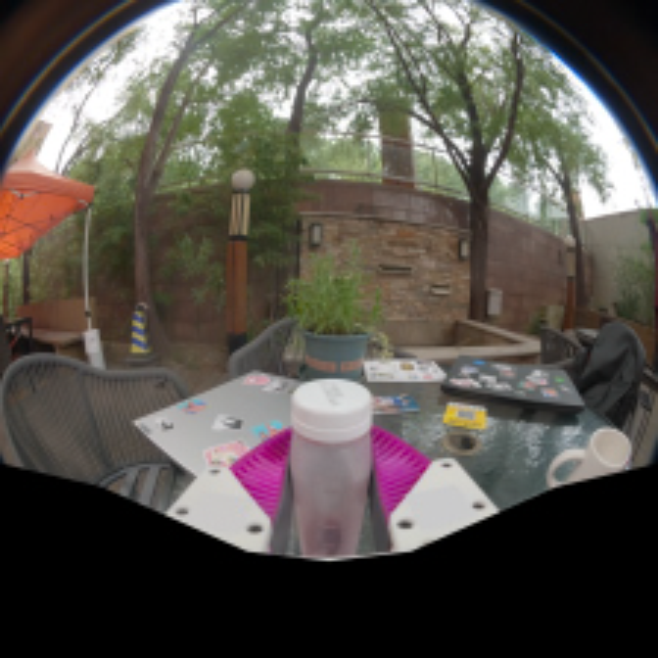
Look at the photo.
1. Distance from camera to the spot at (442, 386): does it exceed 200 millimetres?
yes
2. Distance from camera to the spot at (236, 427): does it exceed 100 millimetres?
yes
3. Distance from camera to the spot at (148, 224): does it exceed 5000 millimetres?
no
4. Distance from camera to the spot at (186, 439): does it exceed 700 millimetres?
no
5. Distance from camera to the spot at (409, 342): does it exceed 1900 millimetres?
yes
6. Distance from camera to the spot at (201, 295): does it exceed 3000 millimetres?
no
